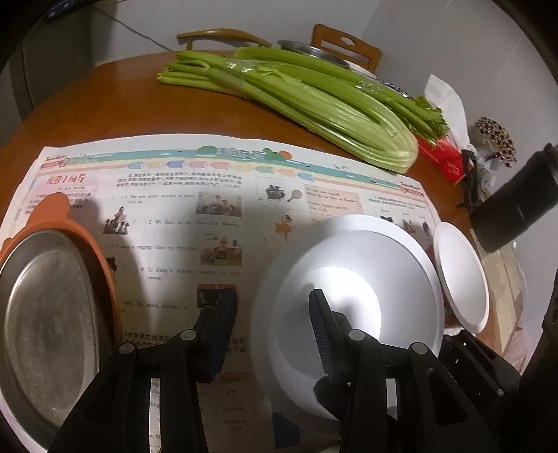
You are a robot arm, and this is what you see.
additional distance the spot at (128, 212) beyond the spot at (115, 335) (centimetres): 6.2
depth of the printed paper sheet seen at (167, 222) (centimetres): 14.2
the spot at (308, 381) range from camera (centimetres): 10.8
